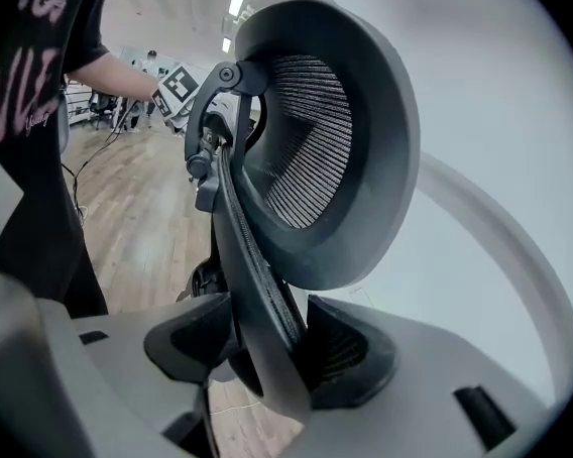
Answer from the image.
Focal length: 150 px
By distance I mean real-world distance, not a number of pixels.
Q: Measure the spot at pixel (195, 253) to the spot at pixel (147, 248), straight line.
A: Approximately 0.4 m.
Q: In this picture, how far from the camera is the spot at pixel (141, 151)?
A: Approximately 1.6 m.
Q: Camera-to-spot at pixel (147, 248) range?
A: Approximately 0.9 m.
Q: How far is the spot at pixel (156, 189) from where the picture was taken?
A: Approximately 1.4 m.
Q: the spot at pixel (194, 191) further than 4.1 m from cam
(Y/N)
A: N.
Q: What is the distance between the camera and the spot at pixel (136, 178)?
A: Approximately 1.2 m.
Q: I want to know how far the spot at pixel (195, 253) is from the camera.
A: Approximately 1.2 m.
